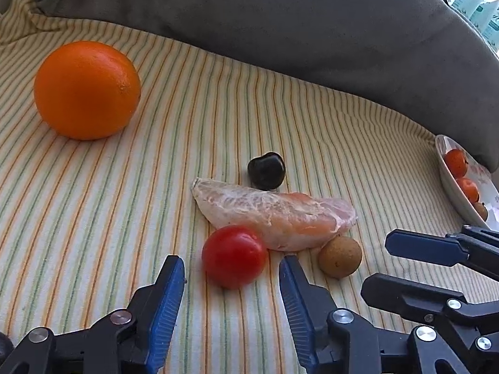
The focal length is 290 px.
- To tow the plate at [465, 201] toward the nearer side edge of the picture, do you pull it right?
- Yes.
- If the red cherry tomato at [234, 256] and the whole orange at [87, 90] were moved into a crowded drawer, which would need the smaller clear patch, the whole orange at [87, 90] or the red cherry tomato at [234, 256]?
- The red cherry tomato.
